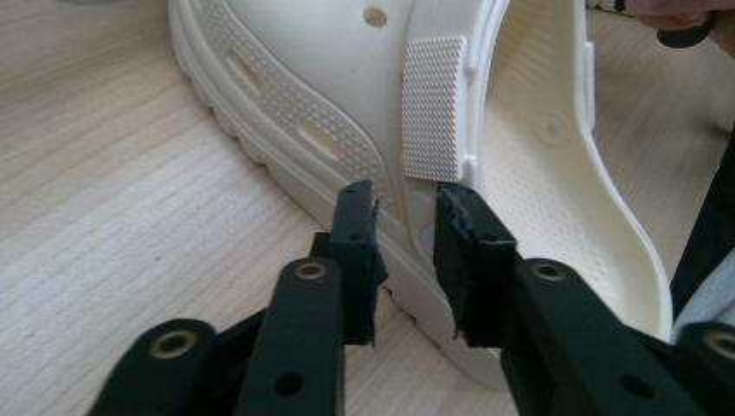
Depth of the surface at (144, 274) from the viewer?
13.3 centimetres.
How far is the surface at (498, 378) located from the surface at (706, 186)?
24.6 centimetres.
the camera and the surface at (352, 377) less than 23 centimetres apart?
Yes.
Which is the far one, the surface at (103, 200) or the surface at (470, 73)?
The surface at (103, 200).
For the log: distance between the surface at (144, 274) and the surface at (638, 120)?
32.0 centimetres.
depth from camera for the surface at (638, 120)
27.1 centimetres.
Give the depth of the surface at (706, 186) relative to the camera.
27.5 centimetres.
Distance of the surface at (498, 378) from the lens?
15.4 centimetres.
